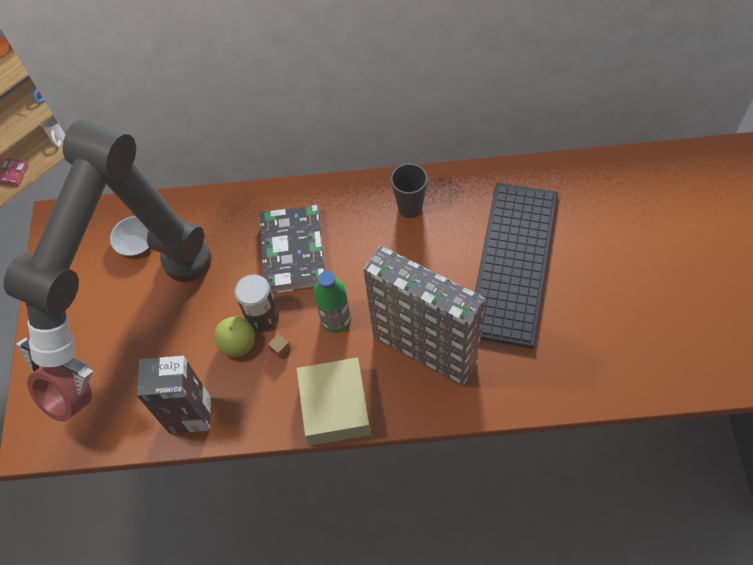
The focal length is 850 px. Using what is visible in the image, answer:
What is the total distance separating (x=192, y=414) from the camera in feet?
4.938

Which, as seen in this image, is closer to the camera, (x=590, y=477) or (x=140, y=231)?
(x=140, y=231)

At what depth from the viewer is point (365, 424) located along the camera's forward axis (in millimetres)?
1513

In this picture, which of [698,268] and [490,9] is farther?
[490,9]

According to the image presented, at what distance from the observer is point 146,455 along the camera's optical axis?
1.570m

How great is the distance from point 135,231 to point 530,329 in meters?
0.843

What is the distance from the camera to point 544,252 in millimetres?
1706

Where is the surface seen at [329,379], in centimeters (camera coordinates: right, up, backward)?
(-8.7, -17.8, -155.7)

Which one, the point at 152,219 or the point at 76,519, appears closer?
the point at 152,219

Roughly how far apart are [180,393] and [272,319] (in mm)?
288

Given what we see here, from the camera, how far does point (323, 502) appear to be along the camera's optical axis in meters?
2.455

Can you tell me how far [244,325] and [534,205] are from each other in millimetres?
641

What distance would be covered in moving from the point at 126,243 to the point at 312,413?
0.576m

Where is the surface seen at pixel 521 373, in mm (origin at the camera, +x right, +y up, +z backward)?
(273, -171, -1604)

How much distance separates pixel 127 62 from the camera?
6.260 feet

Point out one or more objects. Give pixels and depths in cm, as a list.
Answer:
- book (292, 248): 172.4 cm
- bottle (332, 303): 155.7 cm

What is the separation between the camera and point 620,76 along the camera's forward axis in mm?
2079

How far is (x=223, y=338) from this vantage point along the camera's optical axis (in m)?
1.600
